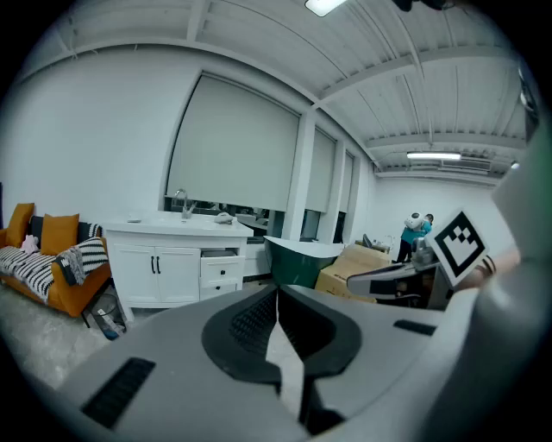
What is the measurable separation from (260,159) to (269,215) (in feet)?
3.427

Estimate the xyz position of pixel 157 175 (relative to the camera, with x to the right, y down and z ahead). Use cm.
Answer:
(-109.0, -41.9, 91.9)

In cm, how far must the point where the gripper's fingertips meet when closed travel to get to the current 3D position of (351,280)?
11.5

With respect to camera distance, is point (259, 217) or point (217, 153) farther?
point (259, 217)

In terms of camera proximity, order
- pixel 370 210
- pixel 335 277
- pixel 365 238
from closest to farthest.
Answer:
pixel 335 277, pixel 365 238, pixel 370 210

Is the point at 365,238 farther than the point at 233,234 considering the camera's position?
Yes

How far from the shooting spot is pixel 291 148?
6.189 feet

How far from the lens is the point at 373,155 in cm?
290.2

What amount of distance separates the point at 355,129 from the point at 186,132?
10.221ft

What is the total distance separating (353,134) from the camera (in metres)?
2.219

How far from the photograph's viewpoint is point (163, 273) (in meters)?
0.691

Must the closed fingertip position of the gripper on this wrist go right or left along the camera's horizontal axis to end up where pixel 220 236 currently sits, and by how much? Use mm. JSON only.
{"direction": "left", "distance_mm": 404}

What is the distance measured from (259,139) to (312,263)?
1.666m

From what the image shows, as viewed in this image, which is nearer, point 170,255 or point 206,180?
point 170,255

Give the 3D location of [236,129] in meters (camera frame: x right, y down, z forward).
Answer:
(-0.491, -1.161, 1.406)

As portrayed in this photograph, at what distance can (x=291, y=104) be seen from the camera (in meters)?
1.640

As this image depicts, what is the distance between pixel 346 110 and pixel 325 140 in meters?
0.712

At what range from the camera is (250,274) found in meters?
1.615

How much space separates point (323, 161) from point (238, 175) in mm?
1730

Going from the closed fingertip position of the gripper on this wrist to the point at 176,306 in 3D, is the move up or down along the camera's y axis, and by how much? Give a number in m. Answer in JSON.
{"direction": "down", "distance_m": 0.596}

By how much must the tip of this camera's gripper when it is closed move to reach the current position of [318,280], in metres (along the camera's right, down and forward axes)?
(0.421, 0.538, 1.093)

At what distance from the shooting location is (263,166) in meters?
1.686

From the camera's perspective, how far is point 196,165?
4.109 feet

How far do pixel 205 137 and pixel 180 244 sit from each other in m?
1.236

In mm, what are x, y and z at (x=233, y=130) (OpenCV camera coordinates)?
(-528, -1125, 1389)

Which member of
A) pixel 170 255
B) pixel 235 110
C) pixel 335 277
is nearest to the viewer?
pixel 170 255

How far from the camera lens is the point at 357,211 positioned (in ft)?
9.721
